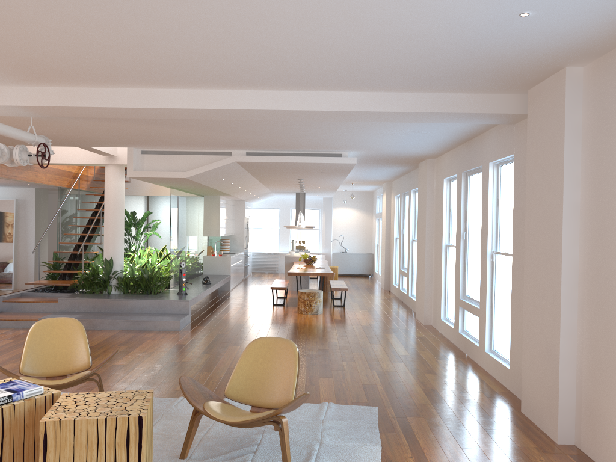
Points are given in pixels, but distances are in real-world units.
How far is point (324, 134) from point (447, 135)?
1.47 m

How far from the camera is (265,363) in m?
3.98

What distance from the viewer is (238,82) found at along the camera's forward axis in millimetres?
4518

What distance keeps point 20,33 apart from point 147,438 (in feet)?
8.72

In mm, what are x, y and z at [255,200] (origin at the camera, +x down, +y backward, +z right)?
(-934, -16083, -1587)

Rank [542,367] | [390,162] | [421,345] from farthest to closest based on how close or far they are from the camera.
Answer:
[390,162], [421,345], [542,367]

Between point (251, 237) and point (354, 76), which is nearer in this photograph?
point (354, 76)

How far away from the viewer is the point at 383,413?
455cm

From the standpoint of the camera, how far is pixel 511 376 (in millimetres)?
5235

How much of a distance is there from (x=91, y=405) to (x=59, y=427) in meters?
0.26

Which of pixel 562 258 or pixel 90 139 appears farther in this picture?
pixel 90 139

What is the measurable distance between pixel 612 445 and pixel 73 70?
15.6 feet

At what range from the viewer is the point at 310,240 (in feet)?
58.9

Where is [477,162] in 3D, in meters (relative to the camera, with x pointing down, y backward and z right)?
(-0.82, -6.42, 2.04)

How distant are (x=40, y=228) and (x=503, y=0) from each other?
1227cm

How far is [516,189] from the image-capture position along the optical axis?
518 centimetres

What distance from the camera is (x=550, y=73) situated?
412cm

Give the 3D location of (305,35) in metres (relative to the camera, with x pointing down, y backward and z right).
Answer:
(-1.24, -3.38, -0.01)

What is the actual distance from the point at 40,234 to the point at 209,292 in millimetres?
5175

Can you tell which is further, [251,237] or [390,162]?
[251,237]

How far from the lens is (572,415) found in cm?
396

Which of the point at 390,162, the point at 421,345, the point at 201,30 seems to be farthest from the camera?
the point at 390,162

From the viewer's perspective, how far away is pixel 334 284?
11033mm
